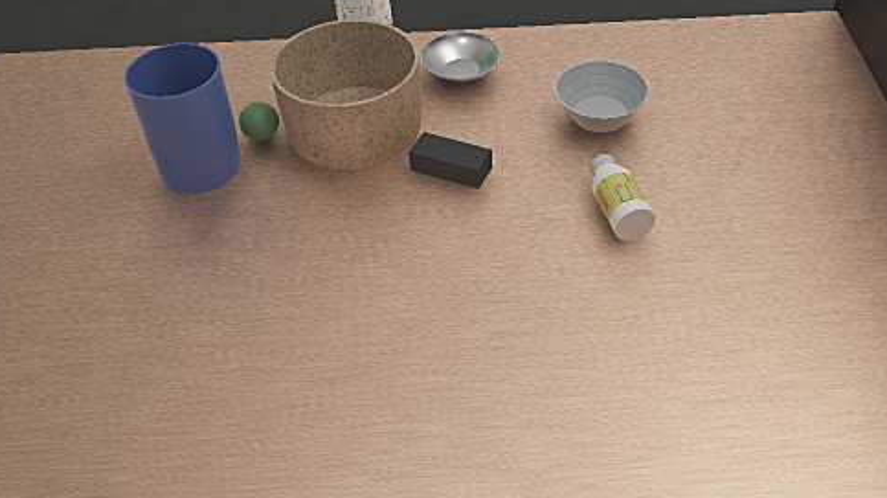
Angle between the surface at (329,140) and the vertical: 3°
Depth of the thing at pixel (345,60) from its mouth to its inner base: 9.3 centimetres
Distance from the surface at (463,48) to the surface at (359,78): 14.4 centimetres
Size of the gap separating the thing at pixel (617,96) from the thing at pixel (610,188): 5.7 centimetres
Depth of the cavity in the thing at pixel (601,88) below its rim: 3.8 centimetres
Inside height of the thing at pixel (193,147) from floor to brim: 13.1 centimetres
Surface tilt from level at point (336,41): 89°
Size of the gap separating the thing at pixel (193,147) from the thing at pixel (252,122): 1.1 centimetres
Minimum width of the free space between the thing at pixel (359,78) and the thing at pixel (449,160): 1.7 centimetres
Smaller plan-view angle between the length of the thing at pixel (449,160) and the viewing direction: 61°
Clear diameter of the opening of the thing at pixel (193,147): 9.3 centimetres
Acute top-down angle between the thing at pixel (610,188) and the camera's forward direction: 10°
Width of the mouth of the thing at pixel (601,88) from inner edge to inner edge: 10.8 centimetres
